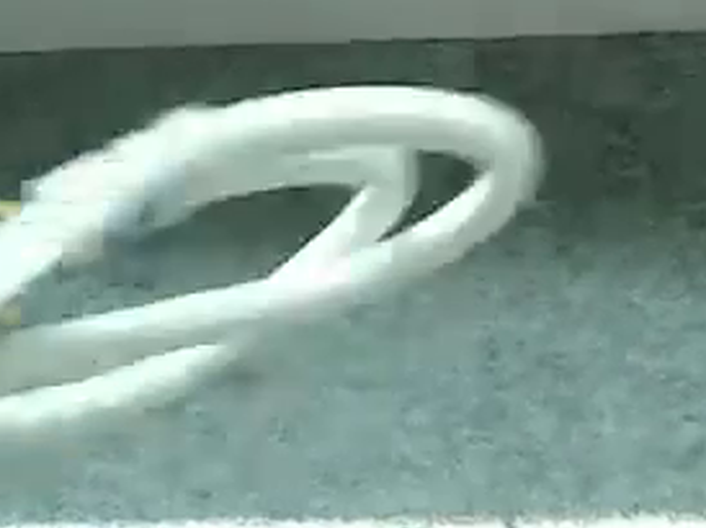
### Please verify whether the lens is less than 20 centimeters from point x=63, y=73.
No

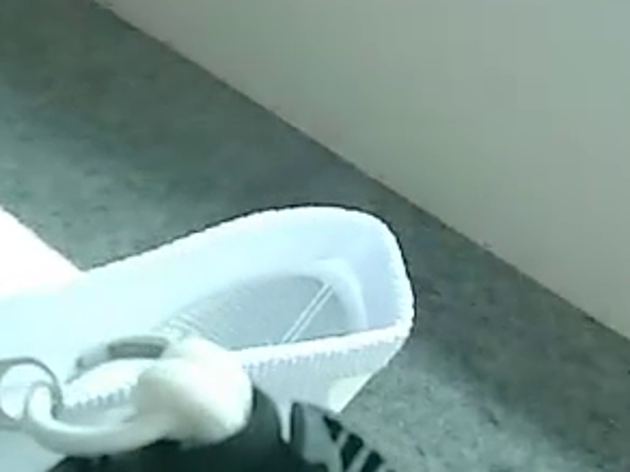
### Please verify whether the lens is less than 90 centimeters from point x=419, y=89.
Yes

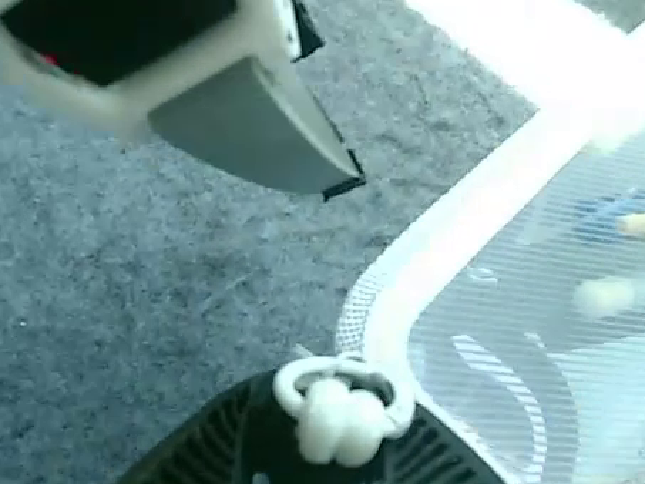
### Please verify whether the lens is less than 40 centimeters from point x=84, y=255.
Yes

